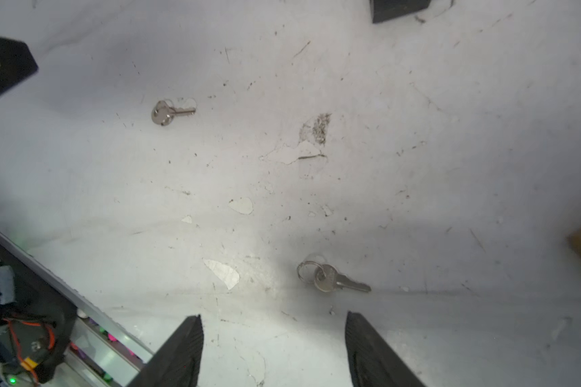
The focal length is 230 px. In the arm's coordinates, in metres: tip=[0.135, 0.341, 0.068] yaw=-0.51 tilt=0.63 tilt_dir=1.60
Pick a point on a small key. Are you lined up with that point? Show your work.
Small key: pixel (331, 280)
Spot straight below the gripper: (298, 287)
Offset right in the picture ~ 0.020 m
Offset up in the picture ~ 0.005 m
Picture right, in the arm's axes = (cos(yaw), sin(yaw)) = (cos(-0.51), sin(-0.51)) = (0.873, -0.488)
Picture up, in the arm's axes = (-sin(yaw), cos(yaw)) = (0.488, 0.873)
Move = offset right * picture right + offset up * picture up = 0.020 * (0.873, -0.488) + 0.005 * (0.488, 0.873) = (0.020, -0.005) m
New position = tip + move = (0.135, 0.341) + (0.020, -0.005) = (0.155, 0.336) m
Length of the move = sqrt(0.020**2 + (-0.005)**2) = 0.021 m
Lined up (within 0.02 m)? 0.021 >= 0.02, so no
